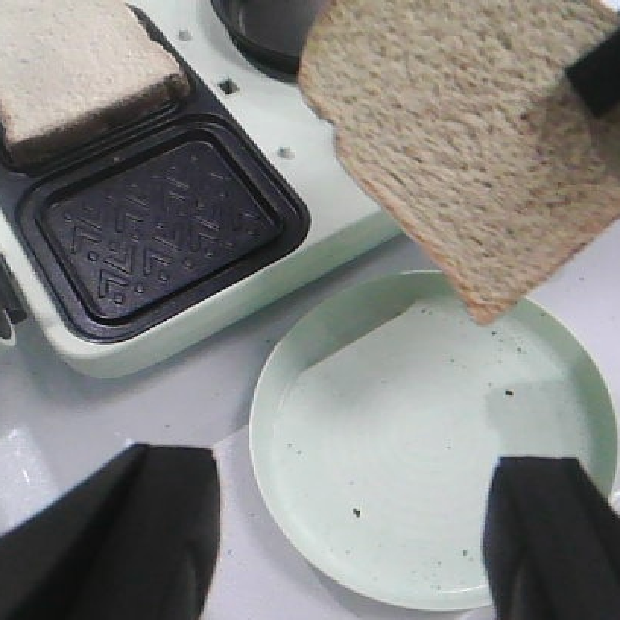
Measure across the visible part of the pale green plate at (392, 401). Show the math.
Physical size: about 18.5 cm
Opposite edges: (298, 549), (551, 318)
Apparent size = sqrt((551 - 298)^2 + (549 - 318)^2) = 343 px
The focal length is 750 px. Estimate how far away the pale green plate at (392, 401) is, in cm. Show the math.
Depth = focal length * physical size / apparent size = 750 * 18.5 / 343 = 40.5 cm
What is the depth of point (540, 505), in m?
0.101
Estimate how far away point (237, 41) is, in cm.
46.4
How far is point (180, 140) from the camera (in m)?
0.440
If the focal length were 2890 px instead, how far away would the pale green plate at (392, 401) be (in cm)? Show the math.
Depth = focal length * physical size / apparent size = 2890 * 18.5 / 343 = 155.9 cm
